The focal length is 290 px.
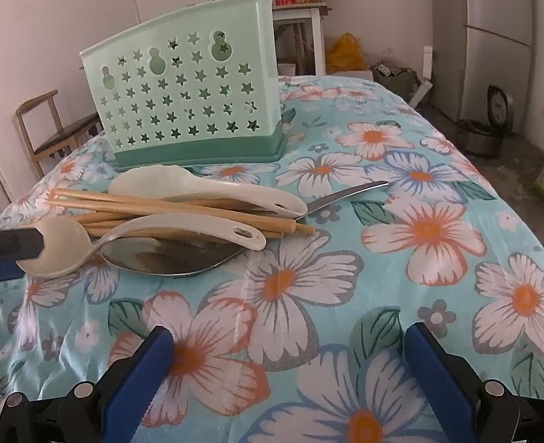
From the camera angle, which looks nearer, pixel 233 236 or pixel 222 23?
pixel 233 236

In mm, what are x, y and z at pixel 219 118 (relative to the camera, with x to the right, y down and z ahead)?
(-44, -85, 224)

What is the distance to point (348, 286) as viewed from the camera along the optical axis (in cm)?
11.7

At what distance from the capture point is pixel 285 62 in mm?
1614

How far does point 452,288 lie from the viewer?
0.350ft

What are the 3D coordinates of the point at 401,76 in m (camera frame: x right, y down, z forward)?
(0.881, -1.051, 1.686)

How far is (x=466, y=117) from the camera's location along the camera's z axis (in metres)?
1.49

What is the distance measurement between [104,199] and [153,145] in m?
0.09

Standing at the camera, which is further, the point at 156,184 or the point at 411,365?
the point at 156,184

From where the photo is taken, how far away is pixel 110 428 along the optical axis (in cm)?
5.1

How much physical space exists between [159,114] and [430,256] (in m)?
0.23

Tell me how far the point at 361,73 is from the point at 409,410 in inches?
78.12

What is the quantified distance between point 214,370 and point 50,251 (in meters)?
0.14

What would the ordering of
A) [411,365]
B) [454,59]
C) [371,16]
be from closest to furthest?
[411,365]
[454,59]
[371,16]

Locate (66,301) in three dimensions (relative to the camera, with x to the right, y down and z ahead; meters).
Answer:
(-0.119, 0.042, 0.127)

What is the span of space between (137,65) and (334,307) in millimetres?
238

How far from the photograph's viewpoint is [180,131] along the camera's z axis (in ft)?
0.78

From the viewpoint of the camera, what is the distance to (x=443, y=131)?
4.933 ft

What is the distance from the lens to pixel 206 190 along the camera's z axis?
0.597ft

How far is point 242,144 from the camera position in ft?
0.77

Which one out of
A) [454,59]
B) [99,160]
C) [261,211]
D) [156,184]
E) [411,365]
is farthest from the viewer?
[454,59]

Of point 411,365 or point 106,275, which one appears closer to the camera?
point 411,365
